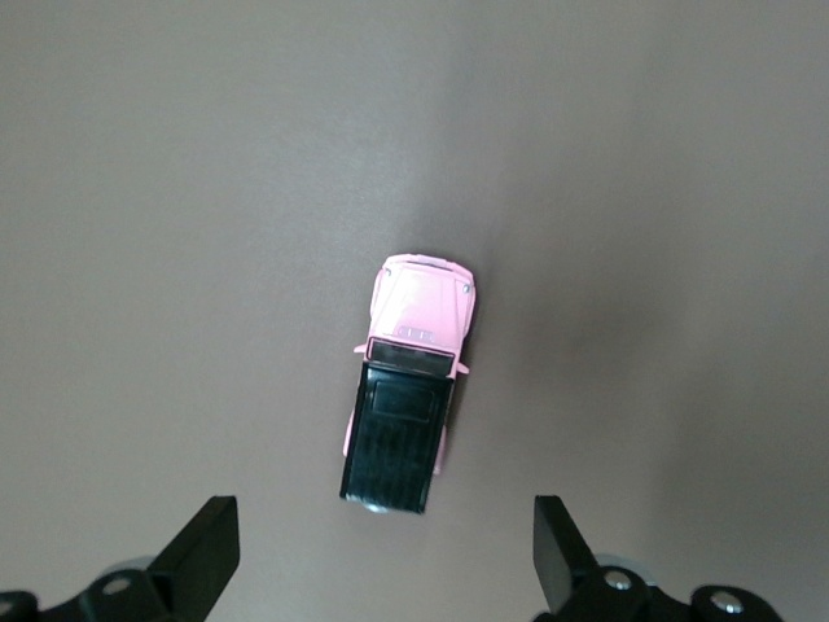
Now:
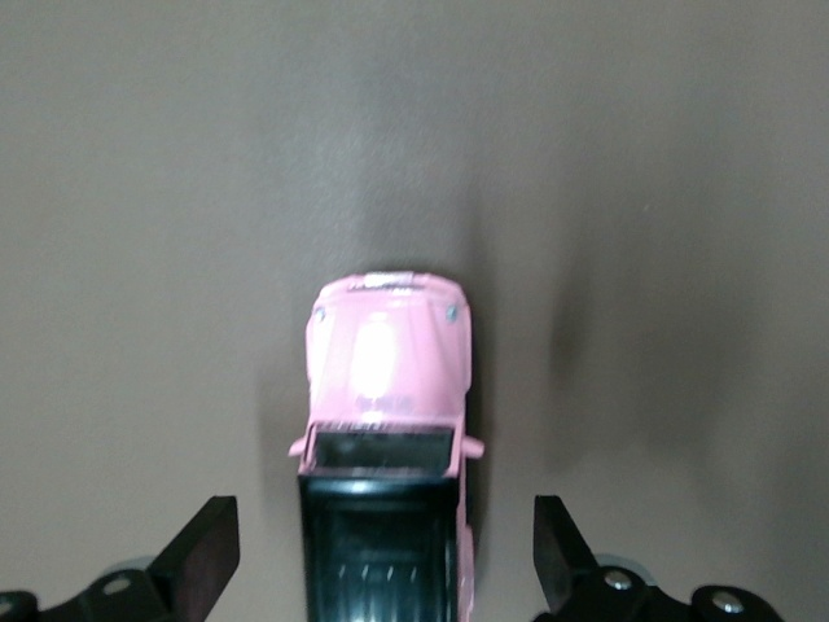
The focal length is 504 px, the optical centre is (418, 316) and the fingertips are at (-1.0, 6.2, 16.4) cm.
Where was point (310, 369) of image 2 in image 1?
[374, 305]
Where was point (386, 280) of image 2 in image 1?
[429, 261]
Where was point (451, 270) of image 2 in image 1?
[468, 262]
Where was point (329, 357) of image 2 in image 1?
[388, 299]
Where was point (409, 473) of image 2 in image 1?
[427, 369]
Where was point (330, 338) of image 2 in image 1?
[392, 288]
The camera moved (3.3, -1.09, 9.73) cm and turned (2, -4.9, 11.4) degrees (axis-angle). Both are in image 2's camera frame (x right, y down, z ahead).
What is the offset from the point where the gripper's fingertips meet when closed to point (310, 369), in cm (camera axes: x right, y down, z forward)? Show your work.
In image 1: (374, 305)
Lens distortion: small
Corrected for the turn = (374, 305) rotated by (-2, 4.9, -11.4) degrees = (417, 327)
Disparity in x = 417 - 310 = 107 px
Pixels from centre = 417 - 418 = -1 px
Depth = (focal length · move right - pixels from centre · move ahead) / disparity = (504 · 3.3 - (-1) · 9.73) / 107 = (1663.2 - (-9.73)) / 107 = 1672.93 / 107 = 15.6 cm
Right of the camera = (x - centre x) · depth / focal length = (310 - 418) · 15.6 / 504 = -3.3 cm
Down from the camera = (y - centre y) · depth / focal length = (369 - 316) · 15.6 / 504 = 1.6 cm
From the fingertips = (right, down, depth) - fingertips = (-3.3, 1.6, 15.6) - (-1.0, 6.2, 16.4) = (-2.3, -4.6, -0.8) cm
Is that point where the fingertips would close? no
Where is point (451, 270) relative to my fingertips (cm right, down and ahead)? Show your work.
In image 1: (468, 262)
Lens distortion: small
Corrected for the turn = (468, 262) rotated by (-2, 4.9, -11.4) degrees = (501, 266)
Disparity in x = 501 - 451 = 50 px
Pixels from centre = 501 - 418 = 83 px
Depth = (focal length · move right - pixels from centre · move ahead) / disparity = (504 · 3.3 - 83 · 9.73) / 50 = (1663.2 - 807.59) / 50 = 855.61 / 50 = 17.1 cm
Right of the camera = (x - centre x) · depth / focal length = (451 - 418) · 17.1 / 504 = 1.1 cm
Down from the camera = (y - centre y) · depth / focal length = (270 - 316) · 17.1 / 504 = -1.6 cm
From the fingertips = (right, down, depth) - fingertips = (1.1, -1.6, 17.1) - (-1.0, 6.2, 16.4) = (2.1, -7.8, 0.7) cm
Is that point where the fingertips would close? no
